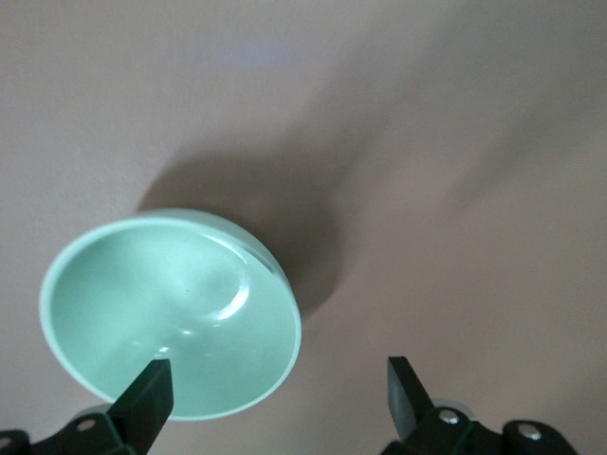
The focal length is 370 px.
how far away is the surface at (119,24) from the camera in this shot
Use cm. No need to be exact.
18 cm
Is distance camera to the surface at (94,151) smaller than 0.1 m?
No
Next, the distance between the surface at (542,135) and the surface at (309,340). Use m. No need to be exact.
0.20 m
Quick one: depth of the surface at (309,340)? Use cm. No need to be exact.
27 cm
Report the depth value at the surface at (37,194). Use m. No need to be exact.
0.22 m
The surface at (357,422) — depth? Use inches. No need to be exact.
12 in
